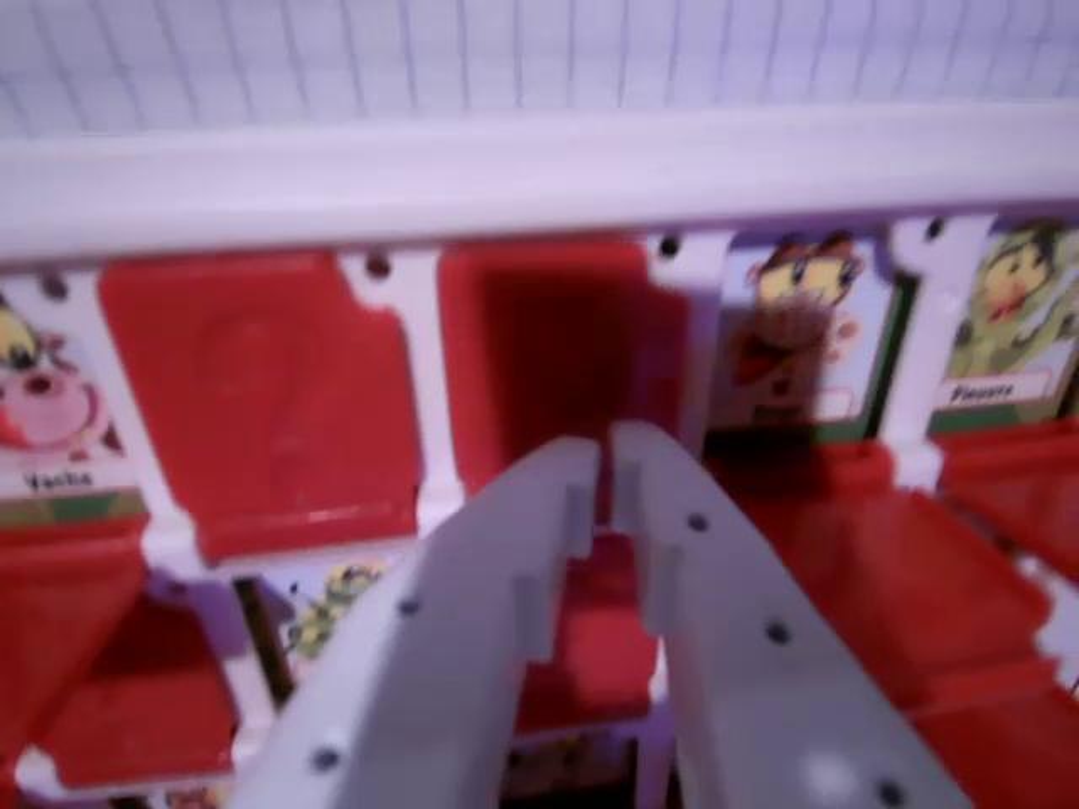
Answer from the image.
Prompt: Width of the red flap board at 272,383 please. No need to be exact. Tell me briefly.
Response: Best guess: 3 centimetres.

